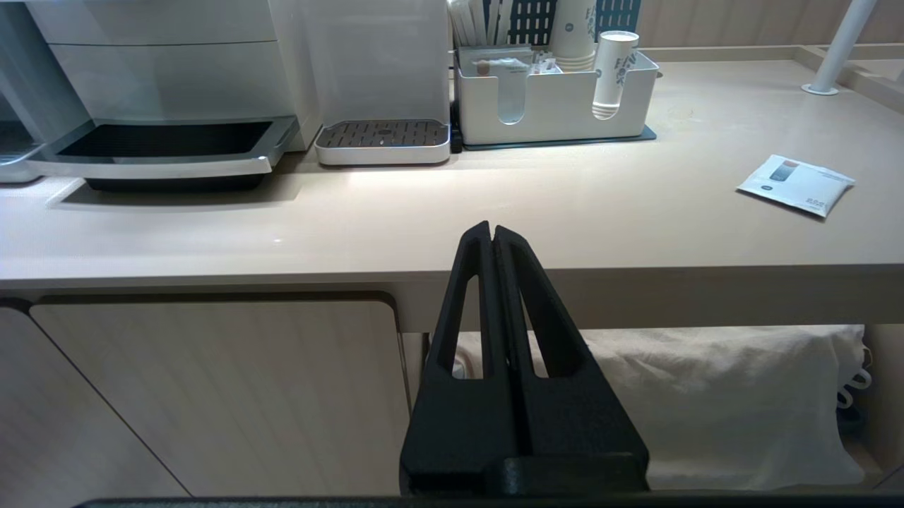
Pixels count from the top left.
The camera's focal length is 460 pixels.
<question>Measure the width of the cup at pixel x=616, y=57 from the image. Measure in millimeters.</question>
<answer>I'd put it at 47mm.</answer>
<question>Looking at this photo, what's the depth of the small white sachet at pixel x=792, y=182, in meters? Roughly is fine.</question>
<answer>Approximately 0.59m.</answer>
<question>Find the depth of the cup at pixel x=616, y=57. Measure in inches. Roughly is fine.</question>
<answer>It's about 25in away.</answer>
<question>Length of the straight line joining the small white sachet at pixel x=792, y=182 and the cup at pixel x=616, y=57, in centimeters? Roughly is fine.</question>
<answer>~28cm</answer>
